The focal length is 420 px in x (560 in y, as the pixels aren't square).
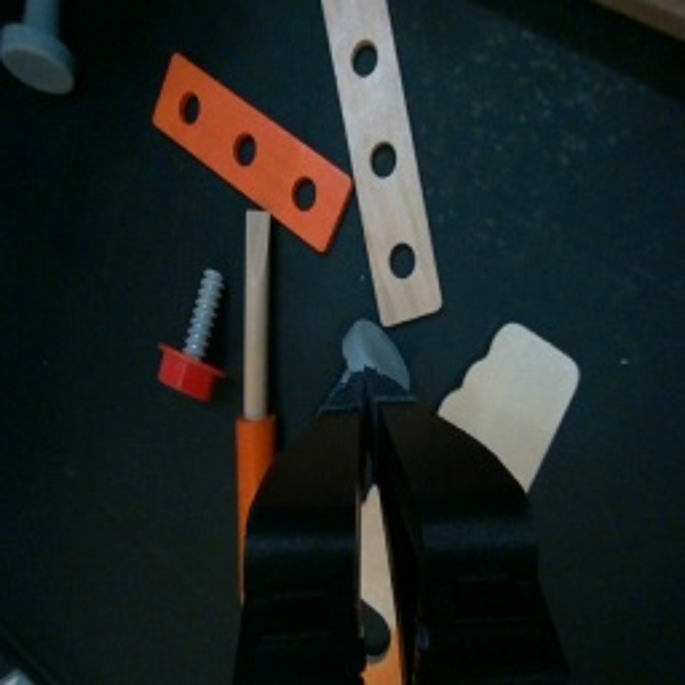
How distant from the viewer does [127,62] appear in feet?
0.79

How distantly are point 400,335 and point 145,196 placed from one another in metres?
0.16

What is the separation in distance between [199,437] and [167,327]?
51mm

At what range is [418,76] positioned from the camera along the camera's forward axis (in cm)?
19.8

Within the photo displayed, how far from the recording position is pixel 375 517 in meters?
0.21

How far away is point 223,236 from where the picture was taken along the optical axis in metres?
0.23

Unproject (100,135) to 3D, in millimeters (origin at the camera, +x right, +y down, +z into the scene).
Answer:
(-145, -91, 247)

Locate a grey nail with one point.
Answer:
(373, 354)

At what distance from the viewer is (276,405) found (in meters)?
0.23

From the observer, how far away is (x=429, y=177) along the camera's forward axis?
0.20 m

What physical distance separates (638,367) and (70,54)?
31.5cm

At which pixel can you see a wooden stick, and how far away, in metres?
[255, 322], 0.212 metres

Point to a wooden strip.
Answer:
(383, 148)

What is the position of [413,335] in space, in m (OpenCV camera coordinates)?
(0.033, -0.002, 0.203)

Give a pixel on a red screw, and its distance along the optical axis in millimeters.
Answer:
[193,335], 220 millimeters

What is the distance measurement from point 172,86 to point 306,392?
0.15 meters

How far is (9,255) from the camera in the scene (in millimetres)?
273

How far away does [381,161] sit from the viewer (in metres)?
0.20
